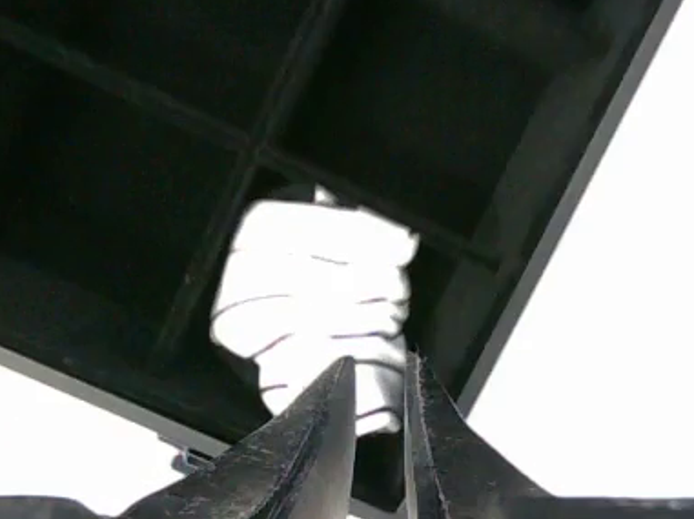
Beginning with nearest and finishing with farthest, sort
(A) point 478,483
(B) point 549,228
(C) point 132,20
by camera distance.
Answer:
(A) point 478,483
(B) point 549,228
(C) point 132,20

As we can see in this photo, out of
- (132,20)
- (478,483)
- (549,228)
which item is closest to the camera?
(478,483)

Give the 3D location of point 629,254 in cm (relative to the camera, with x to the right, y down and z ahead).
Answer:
(11.1, -0.2, 27.3)

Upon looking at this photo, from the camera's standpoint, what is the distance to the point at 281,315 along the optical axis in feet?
0.750

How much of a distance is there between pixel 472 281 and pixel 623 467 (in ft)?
0.383

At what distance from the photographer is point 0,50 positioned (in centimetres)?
22.4

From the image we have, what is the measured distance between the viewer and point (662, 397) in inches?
10.99

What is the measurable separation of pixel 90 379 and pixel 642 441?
0.692 ft

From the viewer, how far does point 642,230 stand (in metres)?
0.272

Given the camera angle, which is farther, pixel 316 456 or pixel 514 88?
pixel 514 88

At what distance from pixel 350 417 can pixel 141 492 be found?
17.9 centimetres

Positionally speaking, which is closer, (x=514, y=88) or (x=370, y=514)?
(x=370, y=514)

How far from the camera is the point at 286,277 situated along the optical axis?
0.745ft

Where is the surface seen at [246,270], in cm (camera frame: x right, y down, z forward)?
(-3.0, 0.4, 22.4)

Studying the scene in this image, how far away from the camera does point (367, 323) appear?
0.779ft

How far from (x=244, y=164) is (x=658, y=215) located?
6.34 inches

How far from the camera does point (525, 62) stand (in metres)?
0.257

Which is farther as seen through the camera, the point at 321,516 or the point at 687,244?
the point at 687,244

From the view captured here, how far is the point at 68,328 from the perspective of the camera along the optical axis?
227 millimetres

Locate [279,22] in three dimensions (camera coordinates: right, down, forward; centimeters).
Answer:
(-2.3, -8.4, 26.1)

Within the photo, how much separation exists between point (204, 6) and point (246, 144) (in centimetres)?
7.1

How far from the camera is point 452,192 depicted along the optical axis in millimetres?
268
